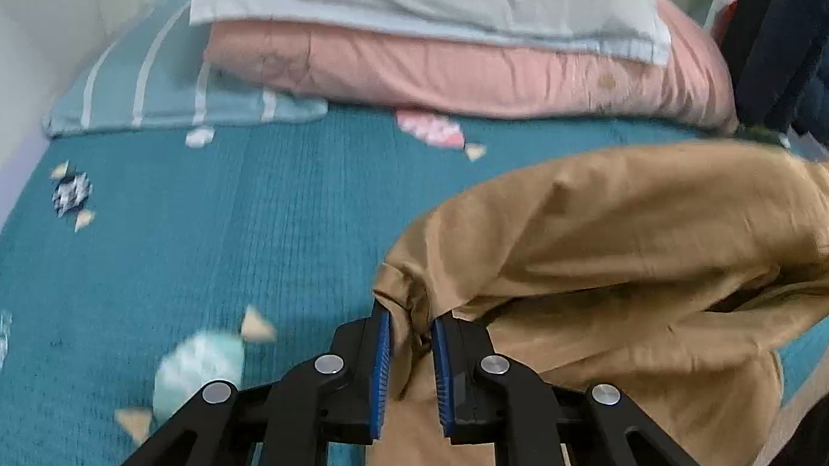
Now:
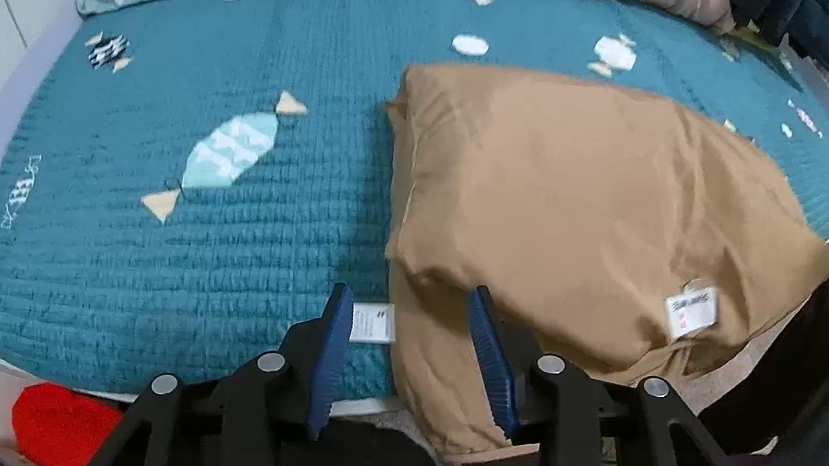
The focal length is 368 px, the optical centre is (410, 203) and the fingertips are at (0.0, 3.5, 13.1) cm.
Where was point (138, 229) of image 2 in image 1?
[117, 446]
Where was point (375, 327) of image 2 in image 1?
out of view
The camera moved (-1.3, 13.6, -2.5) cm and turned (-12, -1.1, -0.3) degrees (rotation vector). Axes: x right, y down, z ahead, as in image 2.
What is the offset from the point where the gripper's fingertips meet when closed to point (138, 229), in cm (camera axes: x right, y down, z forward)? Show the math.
In image 1: (117, 446)
Lens distortion: too large to triangulate
Depth by eye ~ 24.2 cm
Right of the camera ~ -22.4 cm
Down from the camera ~ 2.1 cm
From the fingertips = (right, down, depth) - fingertips = (-22.4, 2.1, 24.2) - (0.0, 3.5, 13.1) = (-22.4, -1.4, 11.1) cm
Between the fingers? no
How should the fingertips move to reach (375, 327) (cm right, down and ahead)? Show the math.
In image 1: out of view, so can't triangulate
Depth by eye ~ 22.4 cm
Right of the camera ~ -2.2 cm
Down from the camera ~ 7.9 cm
From the fingertips = (right, down, depth) - fingertips = (-2.2, 7.9, 22.4) - (0.0, 3.5, 13.1) = (-2.2, 4.4, 9.3) cm
Between the fingers? no
